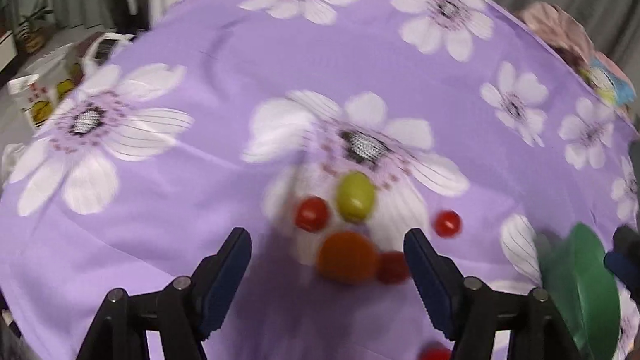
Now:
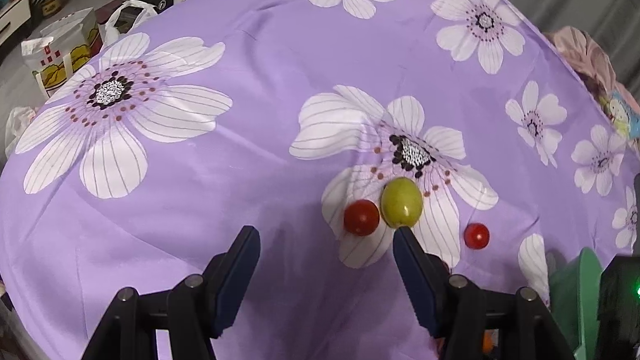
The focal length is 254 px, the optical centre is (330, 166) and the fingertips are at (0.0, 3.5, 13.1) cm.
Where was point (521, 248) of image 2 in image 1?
[502, 232]
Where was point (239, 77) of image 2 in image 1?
[198, 95]
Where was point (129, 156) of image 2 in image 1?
[103, 176]
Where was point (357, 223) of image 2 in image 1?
[304, 219]
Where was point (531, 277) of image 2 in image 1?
[517, 260]
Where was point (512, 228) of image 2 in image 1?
[489, 212]
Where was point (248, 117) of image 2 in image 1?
[206, 130]
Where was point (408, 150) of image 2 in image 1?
[360, 144]
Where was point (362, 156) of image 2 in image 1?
[309, 154]
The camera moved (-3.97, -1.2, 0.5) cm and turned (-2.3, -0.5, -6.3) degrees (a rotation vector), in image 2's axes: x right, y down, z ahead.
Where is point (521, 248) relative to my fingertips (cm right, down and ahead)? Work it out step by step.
Same point in image 1: (502, 232)
Lens distortion: too large to triangulate
Estimated depth ≈ 22.5 cm
Right of the camera ≈ 22.4 cm
Down from the camera ≈ 9.7 cm
Offset = (right, down, depth) − fingertips = (22.4, 9.7, 22.5) − (0.0, 3.5, 13.1) = (22.4, 6.2, 9.4) cm
Would the fingertips close on that exact spot? no
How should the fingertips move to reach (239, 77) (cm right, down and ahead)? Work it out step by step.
Same point in image 1: (198, 95)
Lens distortion: too large to triangulate
Estimated depth ≈ 23.5 cm
Right of the camera ≈ -9.2 cm
Down from the camera ≈ -9.0 cm
Offset = (right, down, depth) − fingertips = (-9.2, -9.0, 23.5) − (0.0, 3.5, 13.1) = (-9.2, -12.5, 10.4) cm
Would the fingertips close on that exact spot? no
